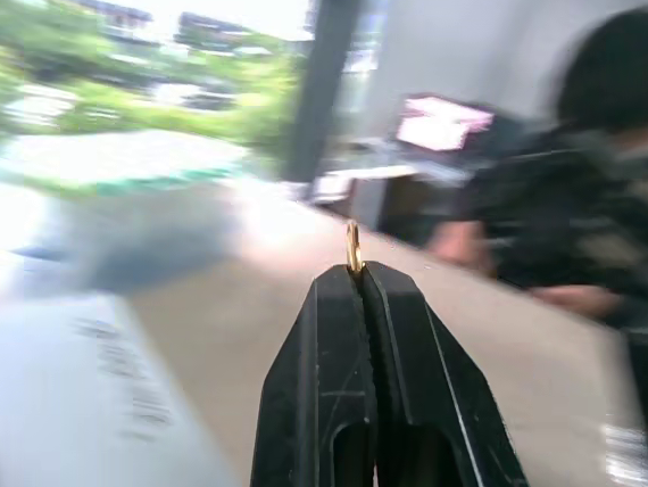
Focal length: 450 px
- the surface at (25, 462) depth from viewpoint: 116 millimeters
- the surface at (75, 263) depth from viewpoint: 344 millimeters
- the surface at (383, 356) depth from viewpoint: 66 millimeters
- the surface at (63, 227) depth from viewpoint: 343 millimeters
- the surface at (117, 183) depth from viewpoint: 353 millimeters
